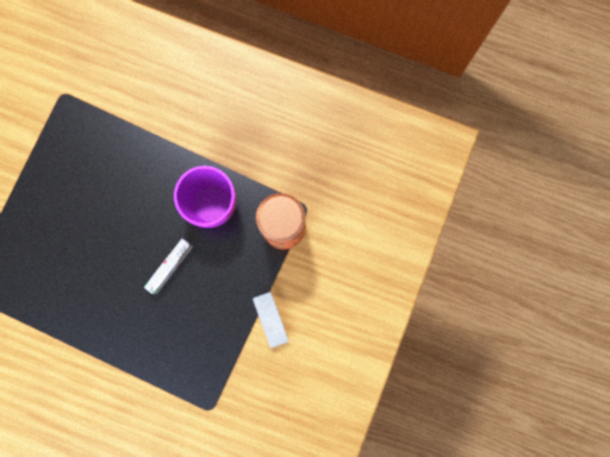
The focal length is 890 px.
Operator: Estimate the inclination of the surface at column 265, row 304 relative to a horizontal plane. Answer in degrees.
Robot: 0
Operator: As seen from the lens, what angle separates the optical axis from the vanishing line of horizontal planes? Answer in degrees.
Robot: 85
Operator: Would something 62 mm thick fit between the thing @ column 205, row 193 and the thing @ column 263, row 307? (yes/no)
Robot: Yes
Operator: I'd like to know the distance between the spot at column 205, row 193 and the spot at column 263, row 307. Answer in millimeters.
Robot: 157
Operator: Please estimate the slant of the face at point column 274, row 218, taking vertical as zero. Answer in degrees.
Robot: 90
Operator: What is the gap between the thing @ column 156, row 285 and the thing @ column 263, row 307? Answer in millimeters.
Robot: 98
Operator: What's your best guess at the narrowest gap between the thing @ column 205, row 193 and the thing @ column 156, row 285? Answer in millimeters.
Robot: 25
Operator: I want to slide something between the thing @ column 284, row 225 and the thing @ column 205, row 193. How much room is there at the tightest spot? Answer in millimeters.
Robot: 32
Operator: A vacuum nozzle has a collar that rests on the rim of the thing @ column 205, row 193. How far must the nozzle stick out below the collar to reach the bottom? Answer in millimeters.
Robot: 82
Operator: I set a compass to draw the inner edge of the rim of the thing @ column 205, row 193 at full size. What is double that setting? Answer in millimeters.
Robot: 63
